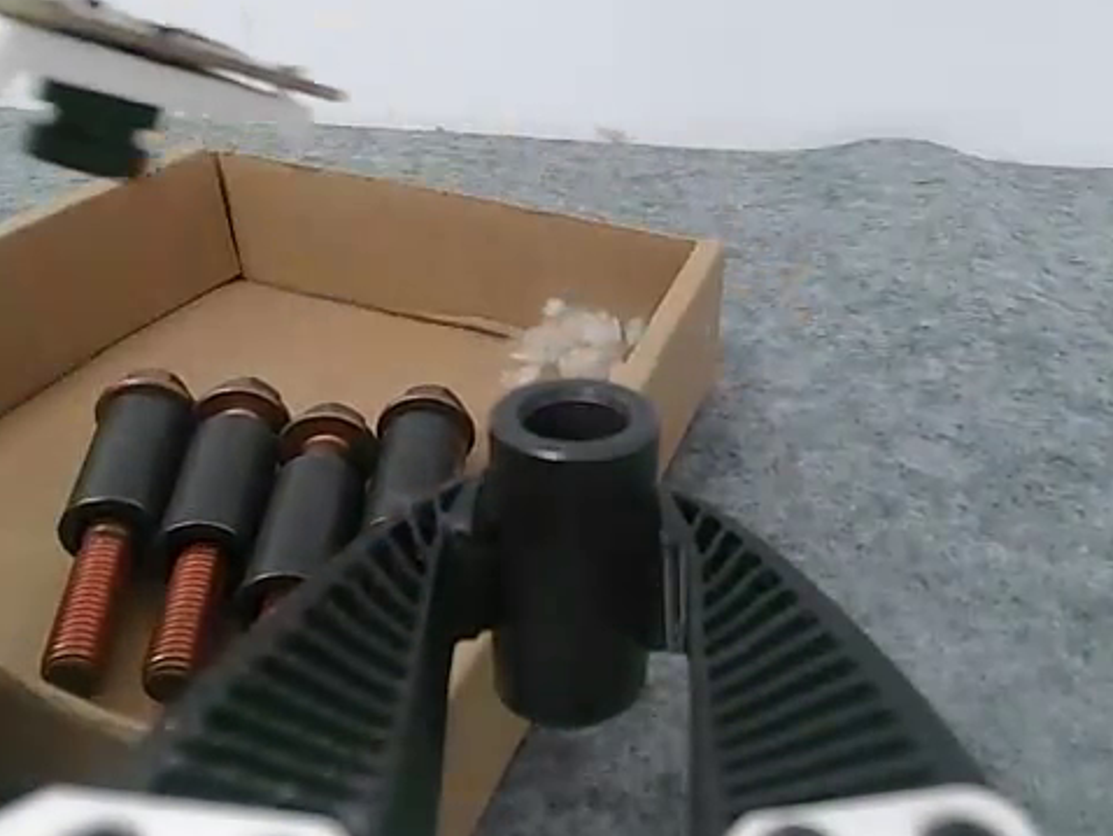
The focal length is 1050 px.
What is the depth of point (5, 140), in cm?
40.1
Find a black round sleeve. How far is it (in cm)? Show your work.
Location: (573, 606)
Edge pixels: (563, 380), (577, 725)
Size in the image = sqrt((577 - 563)^2 + (725 - 380)^2) = 345 px
Actual size ≈ 3.8 cm
Depth = focal length * actual size / size in the image = 1050 * 3.8 / 345 = 11.6 cm
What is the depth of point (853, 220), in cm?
36.0
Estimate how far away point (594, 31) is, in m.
0.41
